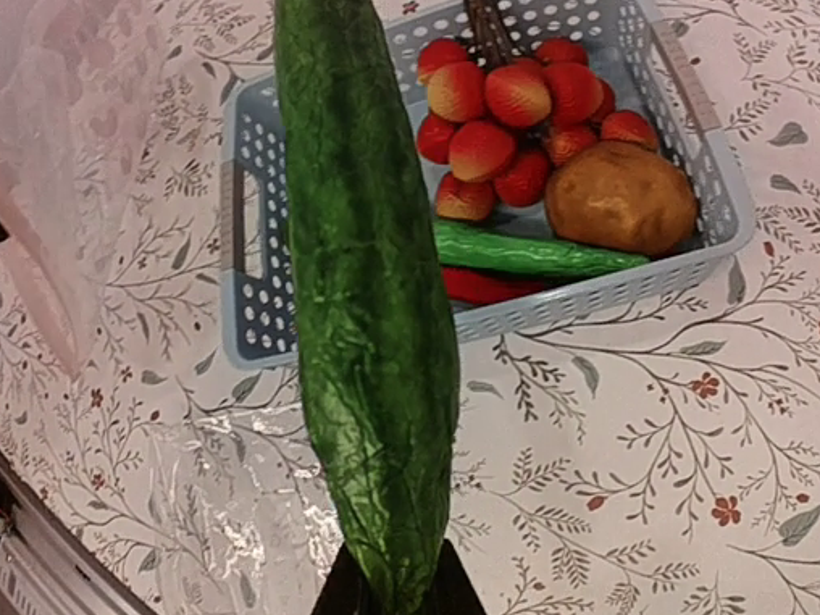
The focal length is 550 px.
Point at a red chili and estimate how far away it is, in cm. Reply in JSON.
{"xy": [494, 284], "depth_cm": 32.6}
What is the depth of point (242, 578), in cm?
34.9
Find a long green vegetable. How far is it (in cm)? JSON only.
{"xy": [365, 296], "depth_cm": 8.5}
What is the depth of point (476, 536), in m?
0.30
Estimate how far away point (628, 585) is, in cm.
26.4
